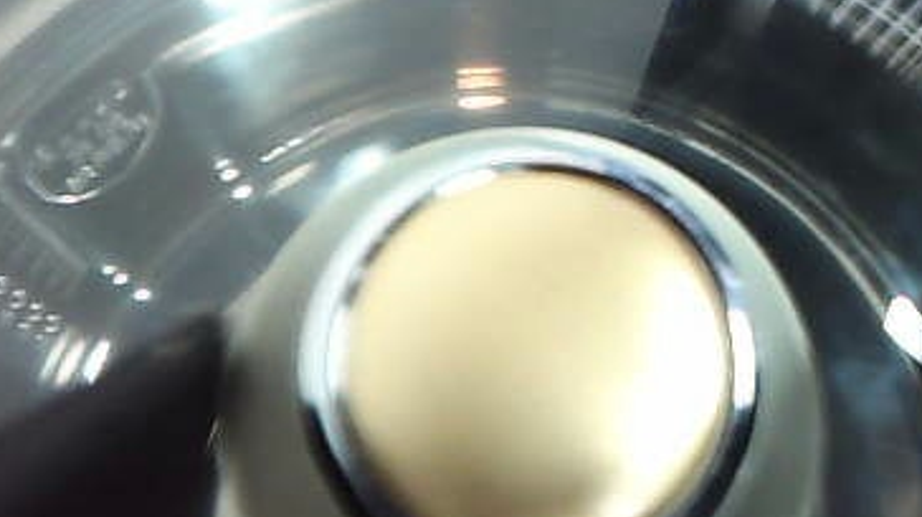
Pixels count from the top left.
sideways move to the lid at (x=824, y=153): Right: 5 centimeters.
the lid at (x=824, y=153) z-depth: 22 centimeters.
